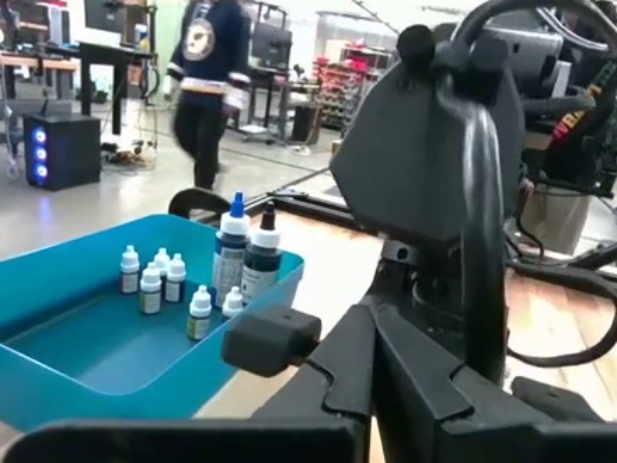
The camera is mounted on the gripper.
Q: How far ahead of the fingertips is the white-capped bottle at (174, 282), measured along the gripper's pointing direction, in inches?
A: Still 13 inches.
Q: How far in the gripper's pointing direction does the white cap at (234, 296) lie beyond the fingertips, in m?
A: Around 0.29 metres to go.
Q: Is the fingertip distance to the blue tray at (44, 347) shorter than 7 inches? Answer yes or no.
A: no
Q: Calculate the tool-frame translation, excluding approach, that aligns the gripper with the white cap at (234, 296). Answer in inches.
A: Aligning the claw with the white cap at (234, 296) in gripper coordinates takes 4 inches left and 5 inches down.
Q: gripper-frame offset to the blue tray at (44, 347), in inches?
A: In the end effector's own frame, reaching the blue tray at (44, 347) takes a move of 10 inches left, 6 inches down and 9 inches forward.
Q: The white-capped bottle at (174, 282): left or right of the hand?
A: Should be left.
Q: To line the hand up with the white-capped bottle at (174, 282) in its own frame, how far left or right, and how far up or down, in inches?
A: The gripper should go 7 inches left and 5 inches down.
